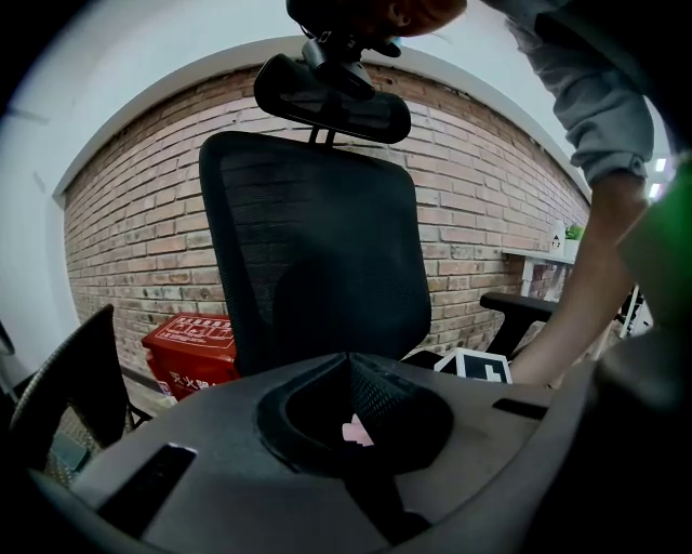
1. Give me the depth of the surface at <470, 224>. Answer in a sentence.
Measured from the camera, the surface at <470, 224> is 52.8 cm away.
2. is the camera less than 10 cm away from the backrest near <313, 248>
no
3. From where the camera stands, is the surface at <238, 311> or the surface at <469, 310> closer? Answer in a sentence.
Depth-wise, of the surface at <238, 311> and the surface at <469, 310>, the nearer is the surface at <238, 311>.
4. How far does the surface at <482, 251> lie from the point of view of this shot? Tell me briefly.
The depth of the surface at <482, 251> is 55.5 cm.
